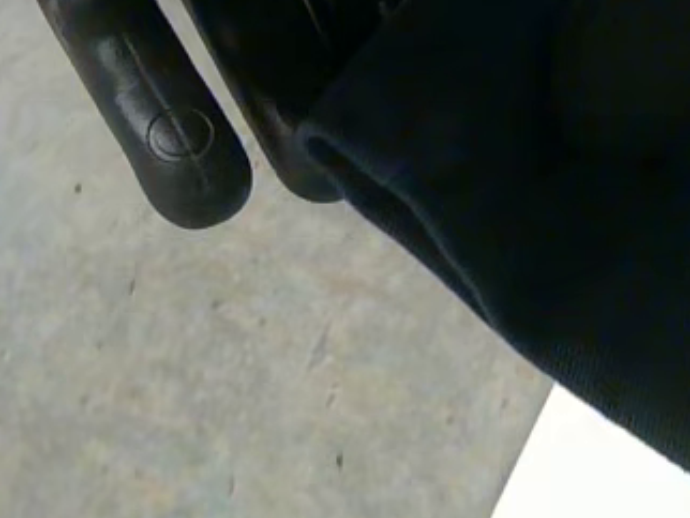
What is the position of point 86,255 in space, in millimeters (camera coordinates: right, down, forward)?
(-154, -3, 520)

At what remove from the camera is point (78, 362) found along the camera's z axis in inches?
20.36

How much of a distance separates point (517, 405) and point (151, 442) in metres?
0.225

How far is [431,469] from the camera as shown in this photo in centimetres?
52.7

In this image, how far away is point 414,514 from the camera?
1.723 feet

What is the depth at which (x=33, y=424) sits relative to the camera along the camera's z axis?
0.514m

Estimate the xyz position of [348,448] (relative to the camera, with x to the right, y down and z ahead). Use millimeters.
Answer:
(3, 116, 525)

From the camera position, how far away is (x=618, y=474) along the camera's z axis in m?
0.382

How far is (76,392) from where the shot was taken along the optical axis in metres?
0.516

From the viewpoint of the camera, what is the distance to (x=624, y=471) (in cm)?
37.5

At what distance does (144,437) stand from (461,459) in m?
0.193

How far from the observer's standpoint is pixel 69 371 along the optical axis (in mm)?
516

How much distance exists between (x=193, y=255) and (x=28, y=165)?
0.112 meters

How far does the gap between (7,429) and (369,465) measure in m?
0.214

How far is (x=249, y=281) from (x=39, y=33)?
200 millimetres

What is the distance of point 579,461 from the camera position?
0.431 meters

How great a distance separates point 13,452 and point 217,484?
4.67 inches

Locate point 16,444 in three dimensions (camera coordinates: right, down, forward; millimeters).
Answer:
(-190, 107, 513)
